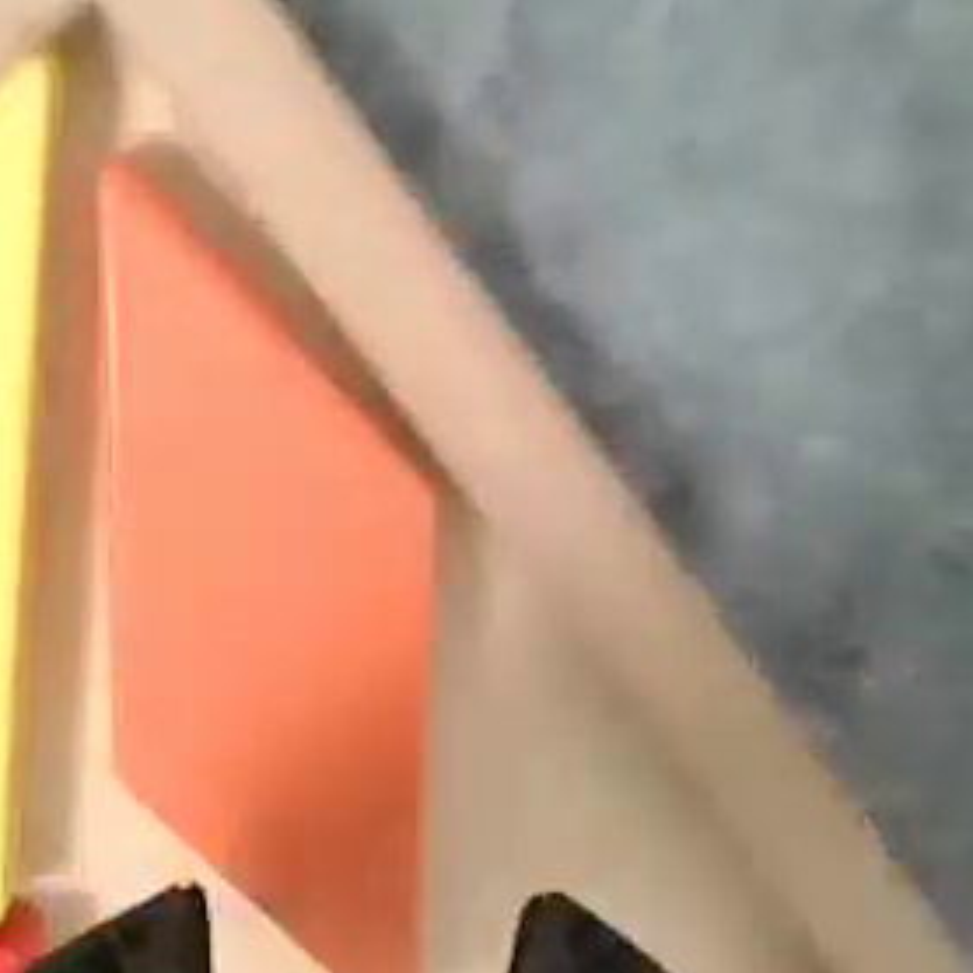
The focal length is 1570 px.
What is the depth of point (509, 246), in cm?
12.4
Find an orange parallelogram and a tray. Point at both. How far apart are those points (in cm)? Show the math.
Orange parallelogram: at (267, 589), depth ≈ 12.5 cm
Tray: at (726, 733), depth ≈ 13.3 cm
Offset in the image plane ≈ 4.0 cm
Depth offset = 13.3 - 12.5 = 0.8 cm
Straight-line distance = sqrt(offset in the image plane^2 + depth offset^2) = sqrt(4.0^2 + 0.8^2) = 4.1 cm
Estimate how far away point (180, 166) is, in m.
0.12
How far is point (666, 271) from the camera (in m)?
0.12
